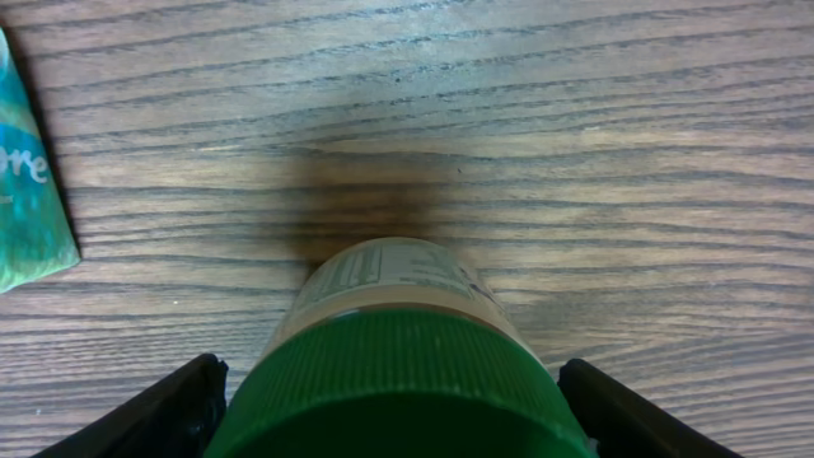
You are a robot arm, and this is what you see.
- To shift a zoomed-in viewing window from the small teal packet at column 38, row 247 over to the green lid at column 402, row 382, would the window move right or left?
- right
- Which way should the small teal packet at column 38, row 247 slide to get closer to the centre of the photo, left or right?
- right
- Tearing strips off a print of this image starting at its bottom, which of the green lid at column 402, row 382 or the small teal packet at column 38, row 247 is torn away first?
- the green lid
